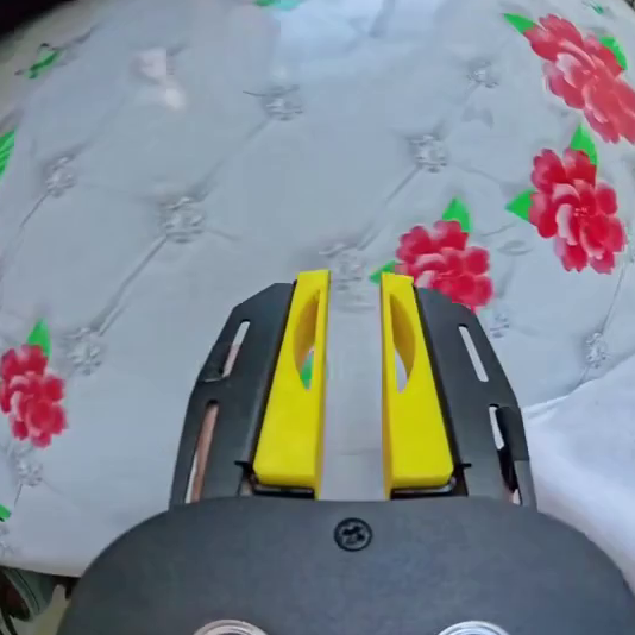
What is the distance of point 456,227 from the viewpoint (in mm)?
247

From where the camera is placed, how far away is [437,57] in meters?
0.247

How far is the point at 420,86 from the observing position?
246 millimetres

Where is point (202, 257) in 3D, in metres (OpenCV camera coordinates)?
(-0.085, -0.042, 0.236)

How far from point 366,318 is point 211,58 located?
0.870 ft

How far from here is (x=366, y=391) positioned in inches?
9.42

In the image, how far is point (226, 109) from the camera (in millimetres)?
237

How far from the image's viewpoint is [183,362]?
234 mm

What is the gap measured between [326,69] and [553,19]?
0.362m

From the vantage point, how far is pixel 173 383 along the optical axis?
0.232m

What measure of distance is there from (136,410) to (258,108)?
25.4 centimetres

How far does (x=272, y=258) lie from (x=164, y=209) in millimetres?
94

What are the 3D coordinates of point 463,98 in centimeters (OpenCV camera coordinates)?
(13.3, -20.4, 24.9)

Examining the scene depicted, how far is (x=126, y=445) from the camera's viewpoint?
227 millimetres

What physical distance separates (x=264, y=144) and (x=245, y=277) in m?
0.106

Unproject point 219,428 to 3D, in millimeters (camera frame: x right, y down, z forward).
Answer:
(-23, 26, 74)

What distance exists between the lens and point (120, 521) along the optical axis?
0.223 metres

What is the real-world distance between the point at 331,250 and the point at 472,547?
21.5 centimetres
